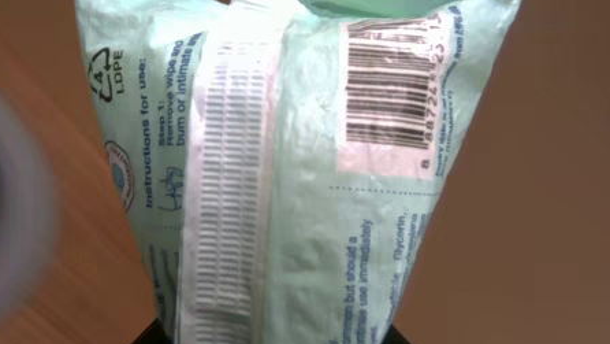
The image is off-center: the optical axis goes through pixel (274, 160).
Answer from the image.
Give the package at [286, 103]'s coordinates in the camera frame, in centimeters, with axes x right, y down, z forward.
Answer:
[0.2, -0.8, 6.3]
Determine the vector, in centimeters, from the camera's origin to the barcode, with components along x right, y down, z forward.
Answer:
[1.8, -1.7, 6.5]
